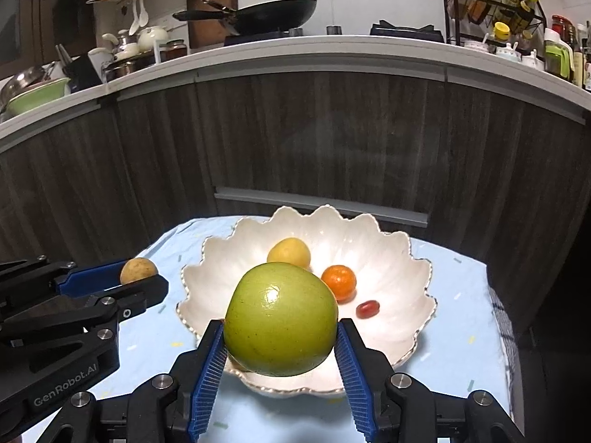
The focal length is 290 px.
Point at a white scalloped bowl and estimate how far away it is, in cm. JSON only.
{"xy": [394, 279], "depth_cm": 33.9}
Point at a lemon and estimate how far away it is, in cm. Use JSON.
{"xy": [293, 251], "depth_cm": 35.7}
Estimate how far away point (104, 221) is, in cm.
86.0
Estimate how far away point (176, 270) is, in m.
0.428
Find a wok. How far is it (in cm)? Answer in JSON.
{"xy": [280, 15], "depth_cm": 64.0}
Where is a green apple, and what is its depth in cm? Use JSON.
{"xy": [282, 313], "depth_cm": 9.7}
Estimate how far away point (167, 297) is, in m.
0.379
